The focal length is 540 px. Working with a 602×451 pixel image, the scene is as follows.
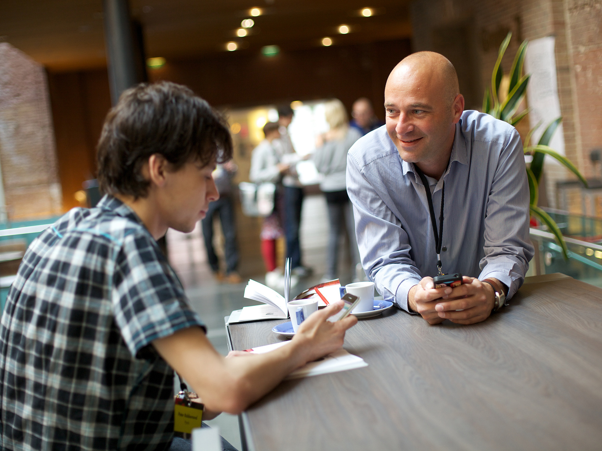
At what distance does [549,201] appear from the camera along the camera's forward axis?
648 cm

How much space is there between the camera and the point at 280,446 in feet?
2.95

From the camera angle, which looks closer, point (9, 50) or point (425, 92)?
point (425, 92)

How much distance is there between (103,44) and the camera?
9.81 m

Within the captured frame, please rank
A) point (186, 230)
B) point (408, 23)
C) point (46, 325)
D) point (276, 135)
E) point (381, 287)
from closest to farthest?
point (46, 325)
point (186, 230)
point (381, 287)
point (276, 135)
point (408, 23)

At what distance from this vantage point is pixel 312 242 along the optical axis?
821 cm

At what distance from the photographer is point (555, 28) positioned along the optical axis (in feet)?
20.1

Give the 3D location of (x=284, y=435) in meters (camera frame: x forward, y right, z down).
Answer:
(0.94, -0.03, 0.36)

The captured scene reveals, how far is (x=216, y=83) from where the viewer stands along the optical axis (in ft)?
42.7

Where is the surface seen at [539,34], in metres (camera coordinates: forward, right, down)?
(6.43, 2.82, -2.27)

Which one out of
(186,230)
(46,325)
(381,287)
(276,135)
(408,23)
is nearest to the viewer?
(46,325)

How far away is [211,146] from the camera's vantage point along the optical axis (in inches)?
46.6

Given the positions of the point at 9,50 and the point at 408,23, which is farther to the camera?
the point at 408,23

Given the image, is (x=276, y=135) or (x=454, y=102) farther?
(x=276, y=135)

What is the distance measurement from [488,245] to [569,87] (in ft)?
17.3

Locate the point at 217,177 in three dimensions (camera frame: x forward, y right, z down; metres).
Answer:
(6.10, -0.94, -0.54)

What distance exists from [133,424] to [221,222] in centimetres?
518

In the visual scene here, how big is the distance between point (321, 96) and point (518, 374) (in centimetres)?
1275

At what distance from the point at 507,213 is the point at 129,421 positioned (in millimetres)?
1314

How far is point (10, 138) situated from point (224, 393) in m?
6.45

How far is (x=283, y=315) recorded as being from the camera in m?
1.70

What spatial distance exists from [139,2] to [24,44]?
2.26m

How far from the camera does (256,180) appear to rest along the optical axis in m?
5.96
